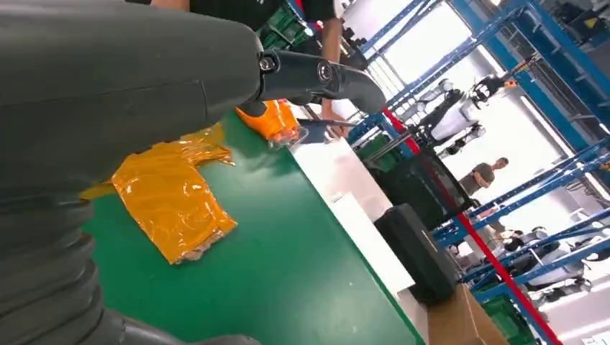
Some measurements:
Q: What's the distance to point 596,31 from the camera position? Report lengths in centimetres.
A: 203.2 centimetres.
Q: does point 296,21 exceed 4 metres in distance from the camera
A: No.
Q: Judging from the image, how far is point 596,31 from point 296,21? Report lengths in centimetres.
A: 204.2 centimetres.
